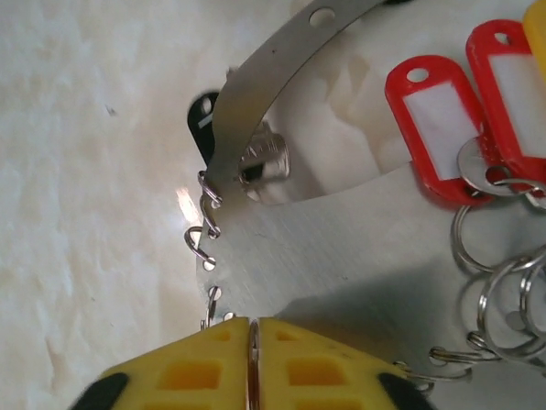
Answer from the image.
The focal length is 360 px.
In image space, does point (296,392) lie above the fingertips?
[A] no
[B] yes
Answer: A
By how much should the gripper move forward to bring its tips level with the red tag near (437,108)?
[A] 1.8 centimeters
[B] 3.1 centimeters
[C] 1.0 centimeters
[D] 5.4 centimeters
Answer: B
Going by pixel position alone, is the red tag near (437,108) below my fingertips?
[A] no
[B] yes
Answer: A
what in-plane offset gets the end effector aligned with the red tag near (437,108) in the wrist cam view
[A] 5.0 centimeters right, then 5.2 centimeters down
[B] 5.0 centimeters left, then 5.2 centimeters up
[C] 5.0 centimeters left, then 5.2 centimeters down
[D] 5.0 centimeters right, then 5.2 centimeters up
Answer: D
